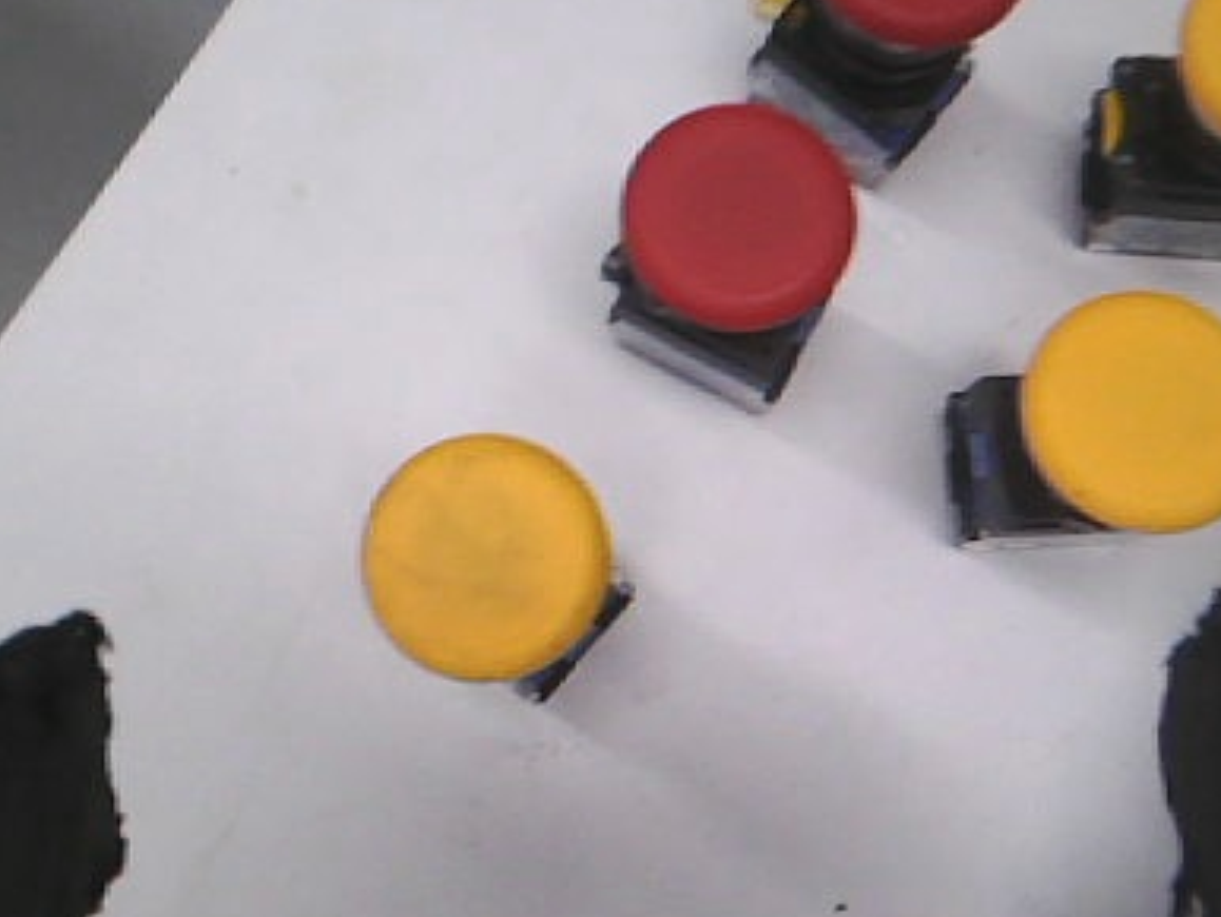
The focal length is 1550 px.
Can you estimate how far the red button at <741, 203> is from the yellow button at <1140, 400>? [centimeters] 6.9 centimetres
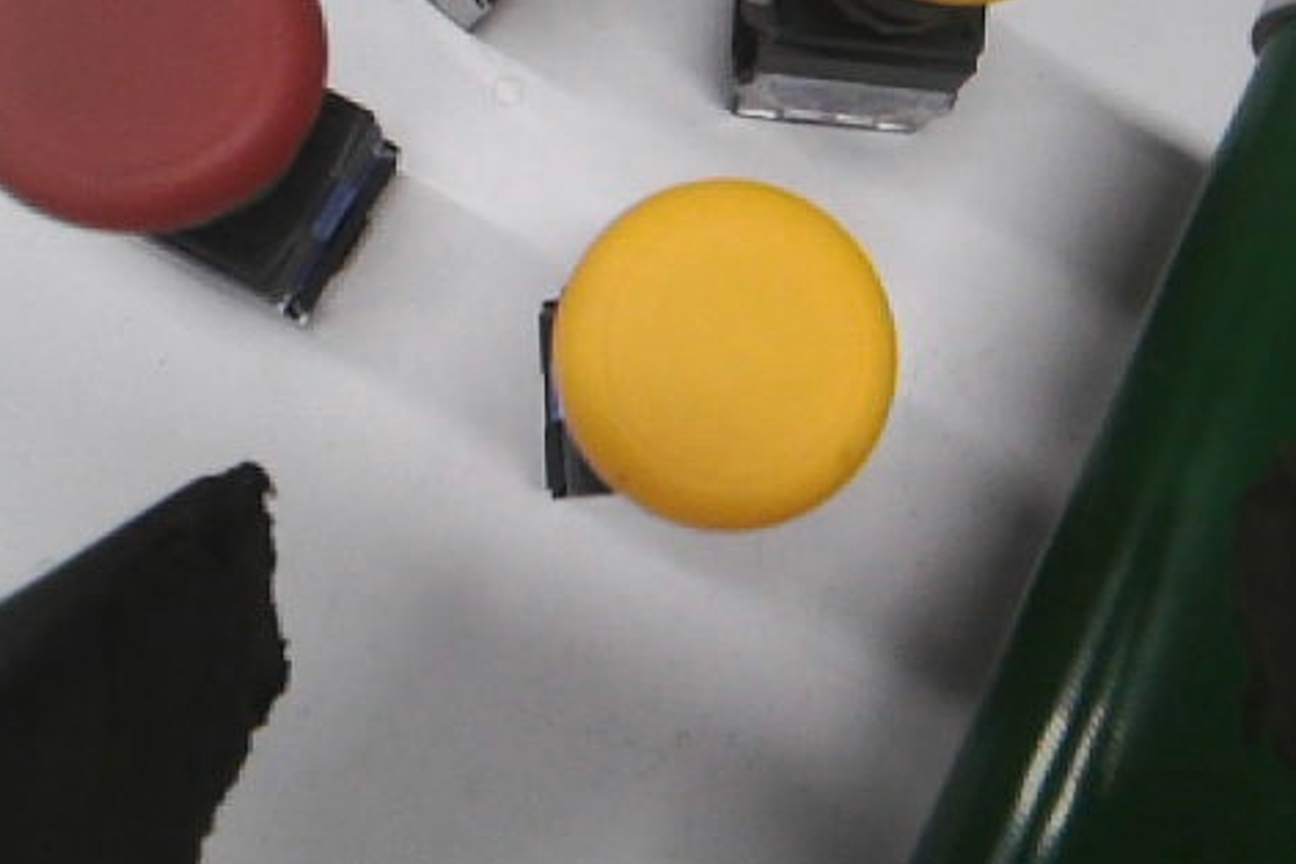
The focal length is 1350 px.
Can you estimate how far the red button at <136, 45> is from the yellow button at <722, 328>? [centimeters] 6.8 centimetres
